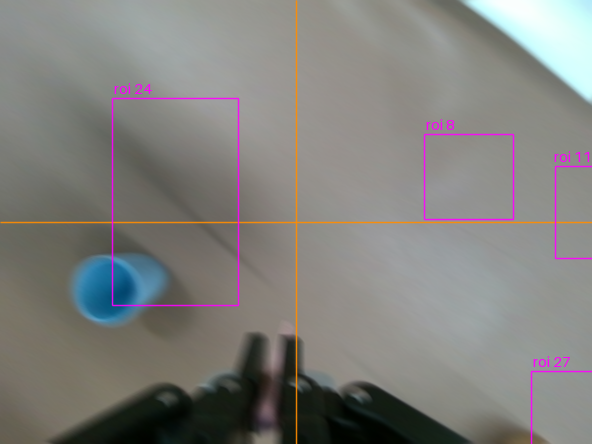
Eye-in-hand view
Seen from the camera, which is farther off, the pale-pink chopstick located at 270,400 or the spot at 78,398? The spot at 78,398 is further away.
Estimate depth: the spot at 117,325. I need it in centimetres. Its depth is about 52.4cm.
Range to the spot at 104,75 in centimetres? I'd estimate 50.8cm.
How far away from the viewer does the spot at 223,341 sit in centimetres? That's 51.3cm.
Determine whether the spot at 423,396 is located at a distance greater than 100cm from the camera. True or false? false
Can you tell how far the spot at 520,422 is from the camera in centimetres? It's roughly 48.3cm from the lens.
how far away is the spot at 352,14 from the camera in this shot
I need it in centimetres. The camera is 48.2cm from the spot at 352,14.
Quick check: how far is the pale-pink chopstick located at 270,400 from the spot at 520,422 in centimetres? About 51.9cm.
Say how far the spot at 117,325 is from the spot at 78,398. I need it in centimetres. About 13.0cm.
